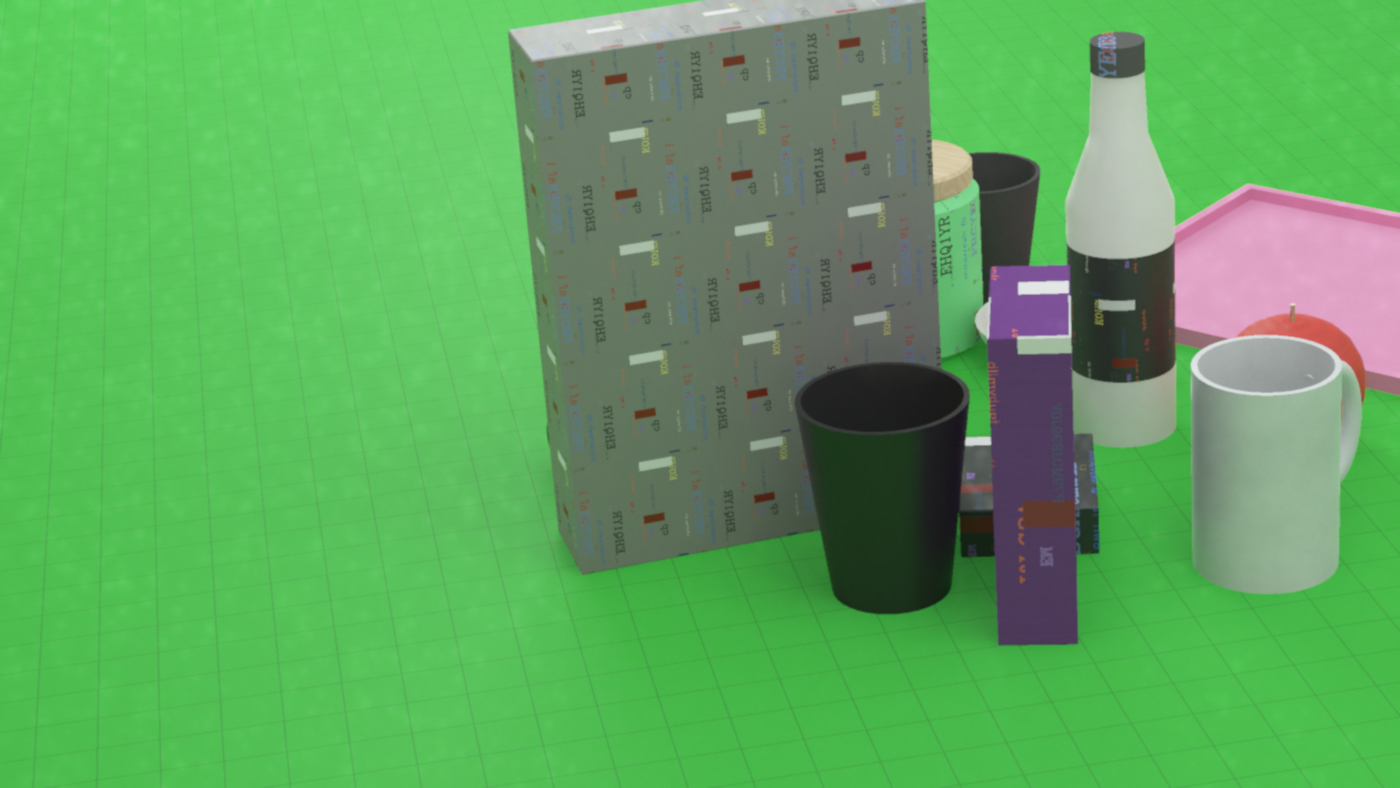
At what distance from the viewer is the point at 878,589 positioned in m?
1.56

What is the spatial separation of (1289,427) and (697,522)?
0.32 metres

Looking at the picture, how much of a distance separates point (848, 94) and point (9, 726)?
53.1 cm

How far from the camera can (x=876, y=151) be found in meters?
1.58

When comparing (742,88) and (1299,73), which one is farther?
(1299,73)

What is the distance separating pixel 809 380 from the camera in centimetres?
162.3

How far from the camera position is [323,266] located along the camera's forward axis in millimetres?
2076

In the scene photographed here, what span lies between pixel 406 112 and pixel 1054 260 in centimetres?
60.5

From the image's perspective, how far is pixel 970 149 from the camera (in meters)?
2.19

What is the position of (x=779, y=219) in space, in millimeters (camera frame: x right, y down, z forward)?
(41, -90, 1583)

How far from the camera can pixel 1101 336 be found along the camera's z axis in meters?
1.70

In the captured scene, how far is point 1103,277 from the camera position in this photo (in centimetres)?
168.8

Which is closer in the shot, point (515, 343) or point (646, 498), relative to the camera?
point (646, 498)

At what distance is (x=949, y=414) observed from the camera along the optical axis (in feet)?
5.17

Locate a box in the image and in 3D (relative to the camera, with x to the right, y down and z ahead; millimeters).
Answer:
(1033, 454), at (162, 29, 1483)

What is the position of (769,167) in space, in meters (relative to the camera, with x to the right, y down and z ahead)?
(0.036, -0.116, 1.570)

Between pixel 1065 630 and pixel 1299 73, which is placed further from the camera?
pixel 1299 73

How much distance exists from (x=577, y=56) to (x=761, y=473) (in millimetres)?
259

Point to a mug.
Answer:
(1270, 461)
